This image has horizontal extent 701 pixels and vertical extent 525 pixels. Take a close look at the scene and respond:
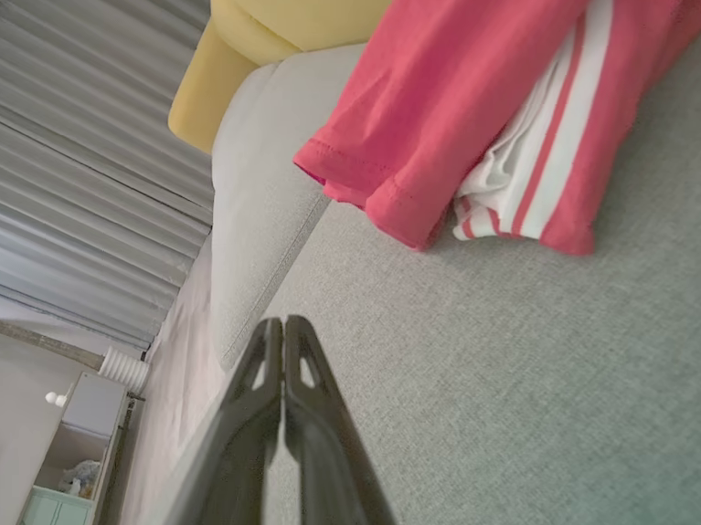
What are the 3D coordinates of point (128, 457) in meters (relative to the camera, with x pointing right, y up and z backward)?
(-1.400, -1.242, -2.601)

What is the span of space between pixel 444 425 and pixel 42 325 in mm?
4285

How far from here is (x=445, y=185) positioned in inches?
7.88

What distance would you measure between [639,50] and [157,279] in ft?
13.259

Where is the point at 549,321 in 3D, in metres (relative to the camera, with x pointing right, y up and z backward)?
(0.070, -0.021, -0.170)

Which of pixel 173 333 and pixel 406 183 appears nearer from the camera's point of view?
pixel 406 183

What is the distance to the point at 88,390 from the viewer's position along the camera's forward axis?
8.853ft

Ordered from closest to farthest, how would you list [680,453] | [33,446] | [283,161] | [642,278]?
[680,453] < [642,278] < [283,161] < [33,446]

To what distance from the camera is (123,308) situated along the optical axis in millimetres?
3795

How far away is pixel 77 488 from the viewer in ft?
7.371

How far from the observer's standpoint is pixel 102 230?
11.536 ft

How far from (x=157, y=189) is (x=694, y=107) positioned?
3787 mm

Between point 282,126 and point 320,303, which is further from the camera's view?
point 282,126

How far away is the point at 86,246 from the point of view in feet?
11.578

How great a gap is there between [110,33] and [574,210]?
3753 millimetres

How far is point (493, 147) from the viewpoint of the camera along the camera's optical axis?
0.618 feet

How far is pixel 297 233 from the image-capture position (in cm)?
60.2

